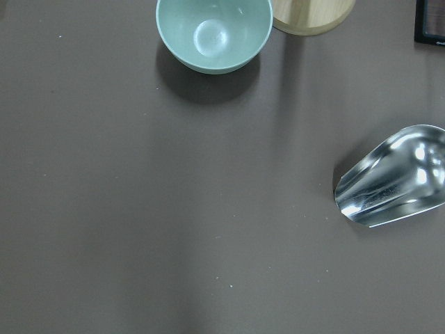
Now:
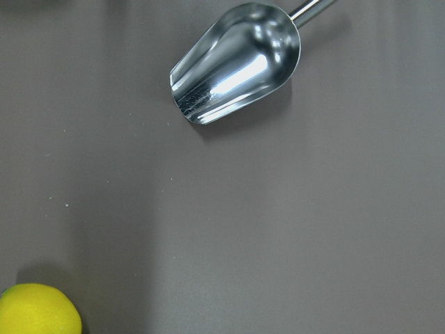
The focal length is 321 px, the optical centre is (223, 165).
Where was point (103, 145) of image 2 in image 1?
[268, 233]
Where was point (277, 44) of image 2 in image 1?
[438, 161]
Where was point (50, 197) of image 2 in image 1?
[216, 277]
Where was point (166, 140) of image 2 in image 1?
[324, 234]
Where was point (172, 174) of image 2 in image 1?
[327, 266]
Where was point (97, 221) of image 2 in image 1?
[257, 304]
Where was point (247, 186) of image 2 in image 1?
[393, 283]
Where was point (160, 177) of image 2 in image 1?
[316, 268]
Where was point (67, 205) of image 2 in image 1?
[231, 286]
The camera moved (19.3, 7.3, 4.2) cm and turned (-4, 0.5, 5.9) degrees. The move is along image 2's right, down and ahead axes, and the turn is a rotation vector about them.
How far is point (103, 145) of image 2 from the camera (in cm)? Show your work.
In image 1: (268, 233)
Lens distortion: small
Without the rotation = (268, 233) rotated by (4, -0.5, -5.9) degrees = (270, 205)
Disparity in x = 270 − 103 = 167 px
Pixels from centre = 270 − 223 = 47 px
Depth = (focal length × move right − pixels from centre × move ahead) ÷ disparity = (321 × 19.3 − 47 × 4.2) ÷ 167 = (6195.3 − 197.4) ÷ 167 = 5997.9 ÷ 167 = 35.9 cm
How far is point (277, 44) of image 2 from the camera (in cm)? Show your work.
In image 1: (438, 161)
Lens distortion: small
Without the rotation = (438, 161) rotated by (4, -0.5, -5.9) degrees = (432, 117)
Disparity in x = 432 − 277 = 155 px
Pixels from centre = 432 − 223 = 209 px
Depth = (focal length × move right − pixels from centre × move ahead) ÷ disparity = (321 × 19.3 − 209 × 4.2) ÷ 155 = (6195.3 − 877.8) ÷ 155 = 5317.5 ÷ 155 = 34.3 cm
